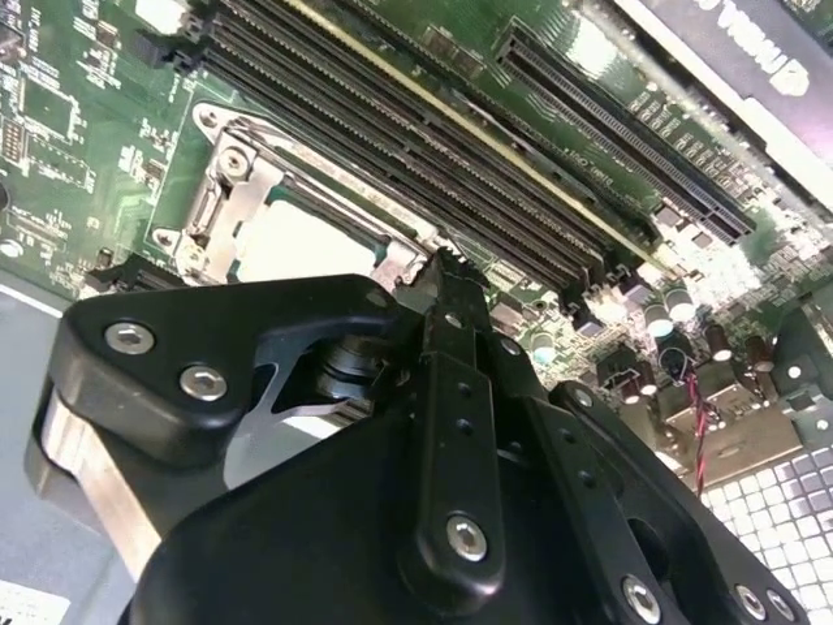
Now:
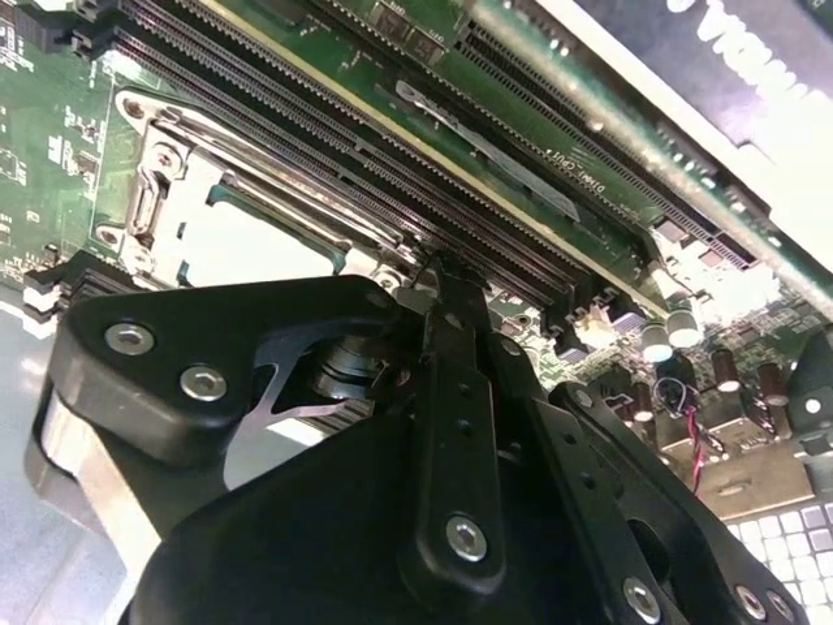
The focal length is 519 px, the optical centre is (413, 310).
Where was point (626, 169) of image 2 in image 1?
[633, 160]
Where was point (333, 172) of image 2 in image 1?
[383, 171]
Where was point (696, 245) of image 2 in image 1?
[690, 228]
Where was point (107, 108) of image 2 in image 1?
[181, 120]
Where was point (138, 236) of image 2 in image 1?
[195, 236]
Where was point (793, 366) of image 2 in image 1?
[774, 340]
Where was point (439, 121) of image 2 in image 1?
[486, 120]
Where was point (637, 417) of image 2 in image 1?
[643, 391]
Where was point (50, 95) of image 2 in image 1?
[130, 109]
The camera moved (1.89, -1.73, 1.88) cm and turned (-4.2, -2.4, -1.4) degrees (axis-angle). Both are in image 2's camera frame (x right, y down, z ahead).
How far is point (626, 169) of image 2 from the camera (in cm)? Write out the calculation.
Match in image 1: (633, 160)
Lens distortion: small
Corrected for the turn = (633, 160) rotated by (4.2, 2.4, 1.4) degrees = (669, 120)
Disparity in y = 120 - 169 = -49 px
Pixels from centre = 120 - 310 = -190 px
Depth = (focal length * move down - pixels from centre * move ahead) / disparity = (519 * (-1.73) - (-190) * 1.88) / (-49) = (-897.87 - (-357.2)) / (-49) = -540.67 / (-49) = 11.0 cm
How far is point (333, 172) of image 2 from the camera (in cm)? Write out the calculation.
Match in image 1: (383, 171)
Lens distortion: small
Corrected for the turn = (383, 171) rotated by (4.2, 2.4, 1.4) degrees = (408, 129)
Disparity in x = 408 - 333 = 75 px
Pixels from centre = 408 - 413 = -5 px
Depth = (focal length * move right - pixels from centre * move ahead) / disparity = (519 * 1.89 - (-5) * 1.88) / 75 = (980.91 - (-9.4)) / 75 = 990.31 / 75 = 13.2 cm
